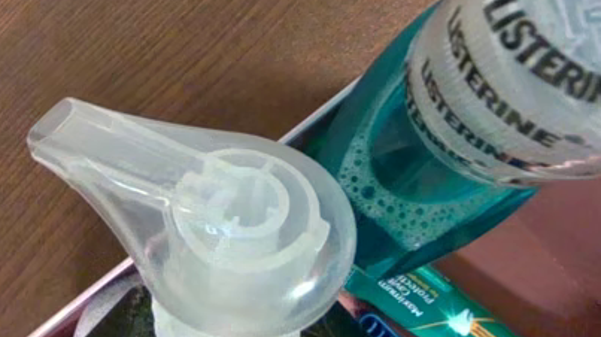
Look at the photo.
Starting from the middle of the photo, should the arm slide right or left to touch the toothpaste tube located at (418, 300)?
Right.
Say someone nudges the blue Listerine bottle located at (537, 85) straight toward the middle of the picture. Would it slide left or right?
Left.
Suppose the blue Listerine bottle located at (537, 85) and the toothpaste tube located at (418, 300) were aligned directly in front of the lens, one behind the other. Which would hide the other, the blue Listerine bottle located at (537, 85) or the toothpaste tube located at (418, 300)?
The blue Listerine bottle.
